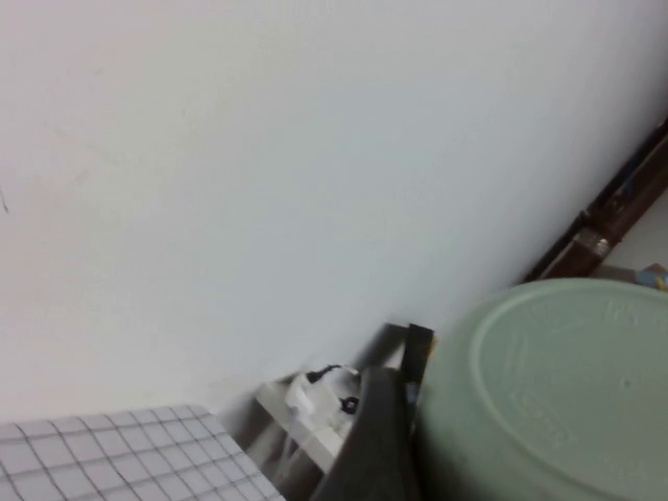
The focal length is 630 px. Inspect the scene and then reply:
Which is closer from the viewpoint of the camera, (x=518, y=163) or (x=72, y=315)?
(x=72, y=315)

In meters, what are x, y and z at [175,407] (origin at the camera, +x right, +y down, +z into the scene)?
(-0.247, 0.233, 0.985)

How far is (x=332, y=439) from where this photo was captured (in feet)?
4.17

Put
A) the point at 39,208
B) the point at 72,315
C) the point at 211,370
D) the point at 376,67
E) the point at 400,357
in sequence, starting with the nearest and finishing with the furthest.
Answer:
1. the point at 39,208
2. the point at 72,315
3. the point at 376,67
4. the point at 211,370
5. the point at 400,357

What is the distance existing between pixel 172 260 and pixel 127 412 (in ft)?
0.94

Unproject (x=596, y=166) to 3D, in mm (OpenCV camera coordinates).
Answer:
(1017, -353, 2500)

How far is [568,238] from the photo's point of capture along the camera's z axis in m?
3.32

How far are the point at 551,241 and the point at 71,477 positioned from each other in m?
2.75

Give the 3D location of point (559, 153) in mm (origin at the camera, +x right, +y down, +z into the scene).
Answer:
(653, -300, 1863)

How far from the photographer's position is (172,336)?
2.716ft

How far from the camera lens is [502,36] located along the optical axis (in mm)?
994

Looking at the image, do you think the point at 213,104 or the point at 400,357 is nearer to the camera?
the point at 213,104

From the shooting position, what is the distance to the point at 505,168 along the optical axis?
1.53 metres

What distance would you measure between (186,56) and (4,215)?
0.19 meters

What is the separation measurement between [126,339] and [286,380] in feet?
2.02

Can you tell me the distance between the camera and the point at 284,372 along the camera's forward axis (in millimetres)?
1278

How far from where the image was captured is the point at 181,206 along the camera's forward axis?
0.65 metres

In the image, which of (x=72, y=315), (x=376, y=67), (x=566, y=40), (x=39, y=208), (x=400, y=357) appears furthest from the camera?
(x=400, y=357)

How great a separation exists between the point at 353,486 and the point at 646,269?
11.546ft

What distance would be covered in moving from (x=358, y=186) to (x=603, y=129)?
1466 millimetres

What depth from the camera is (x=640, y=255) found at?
333.8 cm

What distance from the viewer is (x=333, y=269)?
1.11 m

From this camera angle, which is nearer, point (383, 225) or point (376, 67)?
point (376, 67)
